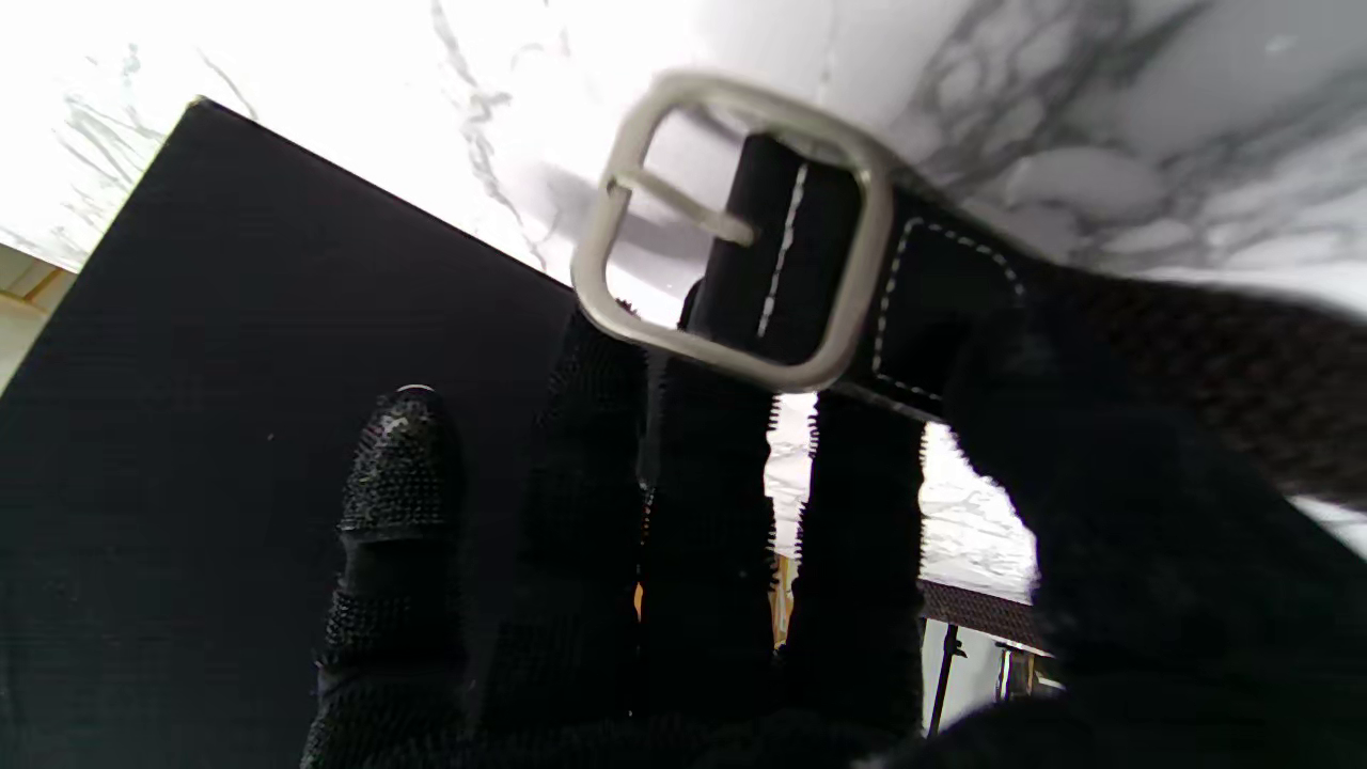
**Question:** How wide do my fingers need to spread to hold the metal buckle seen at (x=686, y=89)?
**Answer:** 4.5 centimeters.

